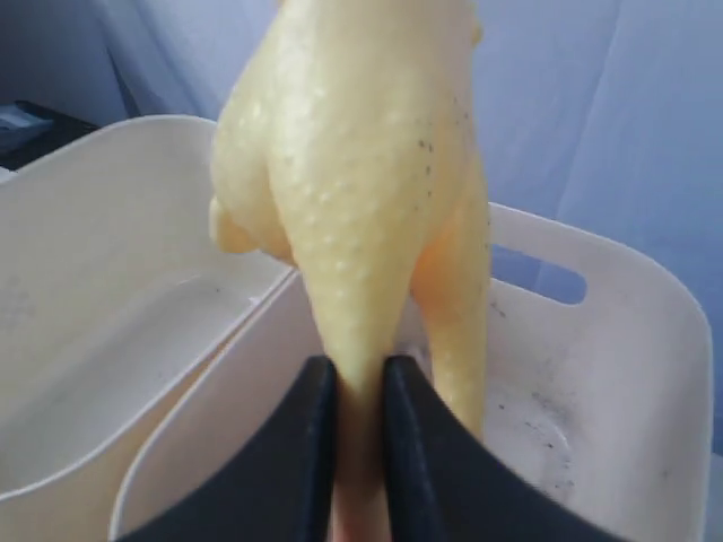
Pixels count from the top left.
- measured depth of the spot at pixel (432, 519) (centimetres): 6.2
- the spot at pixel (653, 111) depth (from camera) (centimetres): 38.4
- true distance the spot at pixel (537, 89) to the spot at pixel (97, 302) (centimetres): 35.2
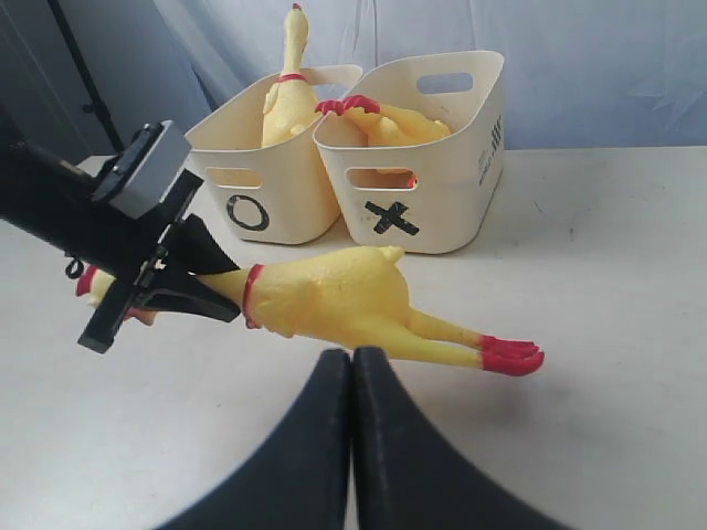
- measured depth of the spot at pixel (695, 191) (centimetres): 59.0
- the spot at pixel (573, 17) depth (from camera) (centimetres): 74.2
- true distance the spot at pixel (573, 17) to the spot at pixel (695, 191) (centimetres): 30.1
